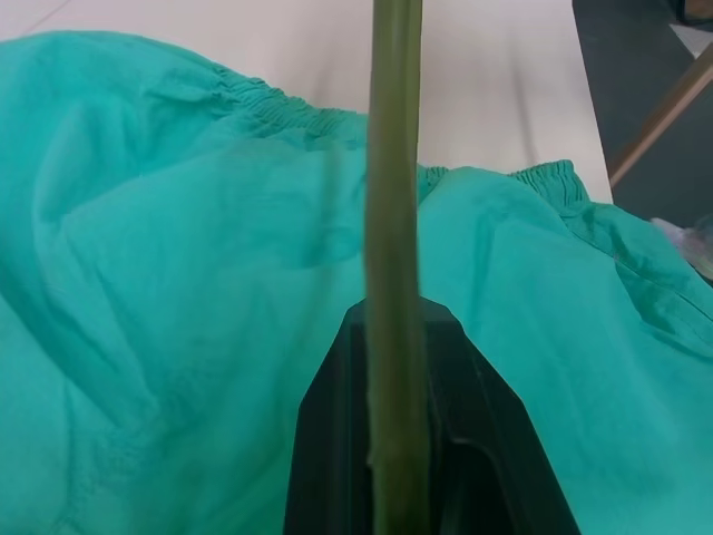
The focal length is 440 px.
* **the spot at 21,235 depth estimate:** 14cm
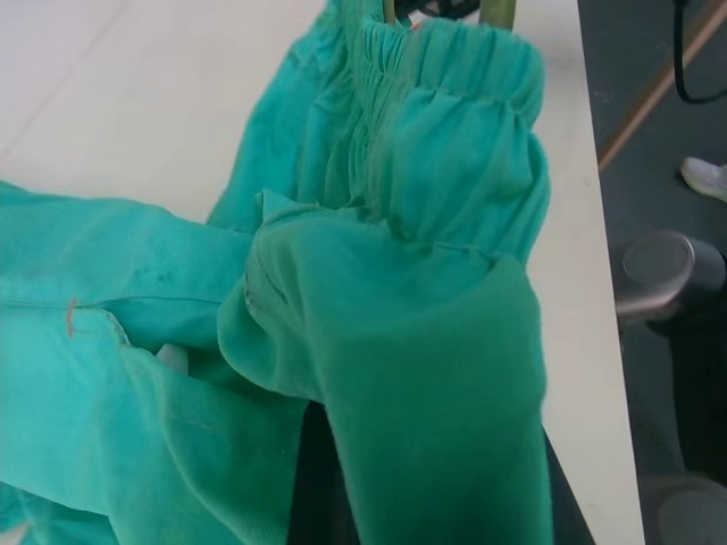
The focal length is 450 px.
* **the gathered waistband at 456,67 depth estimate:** 7cm
